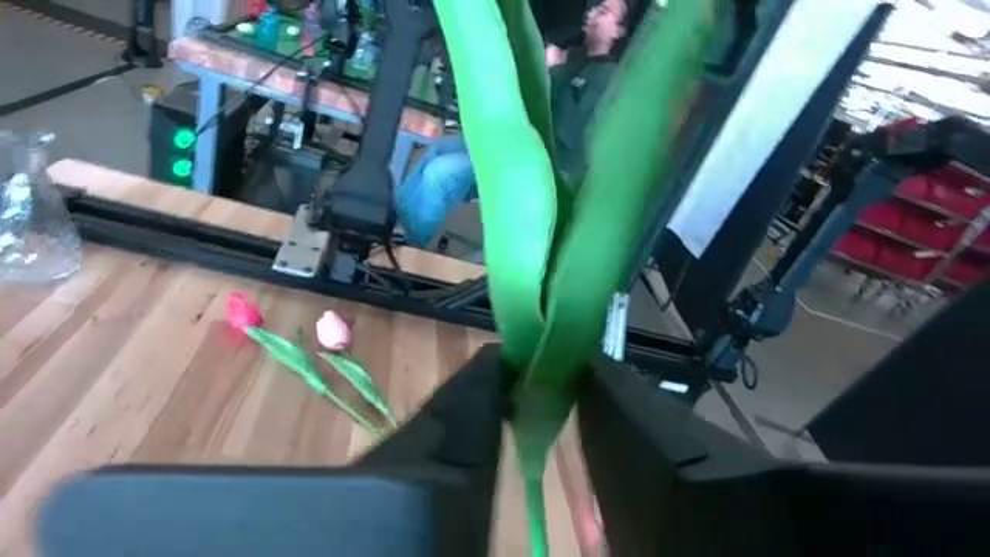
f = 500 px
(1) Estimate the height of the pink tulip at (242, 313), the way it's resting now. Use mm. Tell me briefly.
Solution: It's 27 millimeters tall.
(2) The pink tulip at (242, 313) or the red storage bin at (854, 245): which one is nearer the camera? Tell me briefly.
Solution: The pink tulip, it seems.
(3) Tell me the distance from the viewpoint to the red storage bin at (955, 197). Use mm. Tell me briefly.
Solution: I'd estimate 4177 millimeters.
